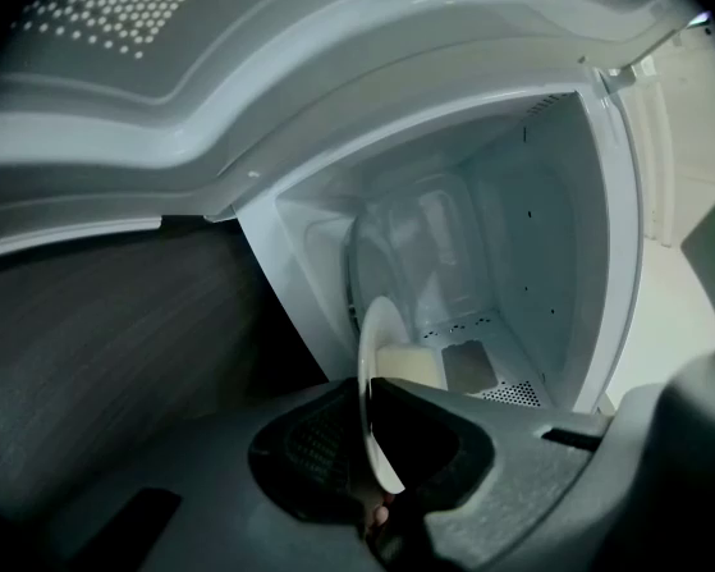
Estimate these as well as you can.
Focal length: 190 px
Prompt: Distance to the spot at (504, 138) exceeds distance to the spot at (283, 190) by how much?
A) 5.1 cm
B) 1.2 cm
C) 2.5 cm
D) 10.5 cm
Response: C)

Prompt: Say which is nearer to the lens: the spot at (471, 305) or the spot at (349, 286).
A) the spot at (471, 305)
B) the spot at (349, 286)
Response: B)

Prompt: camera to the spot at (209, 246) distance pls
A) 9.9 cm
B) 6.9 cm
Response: A)

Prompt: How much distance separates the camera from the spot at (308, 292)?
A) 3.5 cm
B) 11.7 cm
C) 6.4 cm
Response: B)

